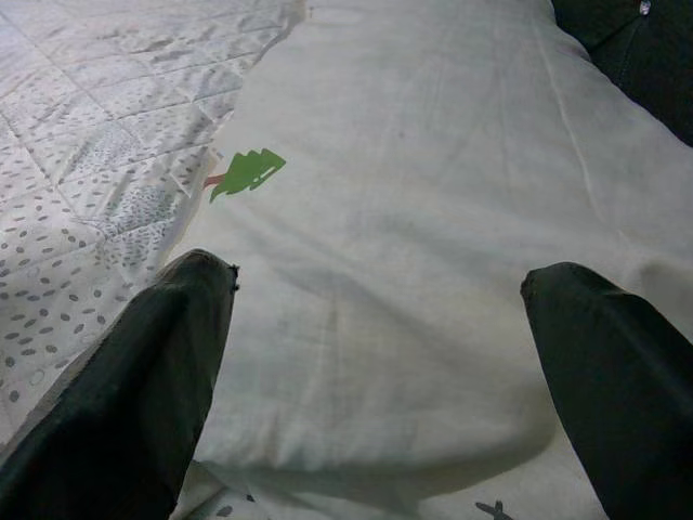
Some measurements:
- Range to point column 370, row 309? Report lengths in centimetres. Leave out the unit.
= 18.7
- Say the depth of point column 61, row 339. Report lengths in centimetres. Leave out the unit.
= 31.8
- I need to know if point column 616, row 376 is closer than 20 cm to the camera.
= Yes.
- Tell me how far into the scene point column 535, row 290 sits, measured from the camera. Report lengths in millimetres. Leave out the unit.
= 99
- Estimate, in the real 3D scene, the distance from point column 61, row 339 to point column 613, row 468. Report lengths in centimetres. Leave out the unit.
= 35.2
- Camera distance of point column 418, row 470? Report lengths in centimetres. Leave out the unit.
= 18.7
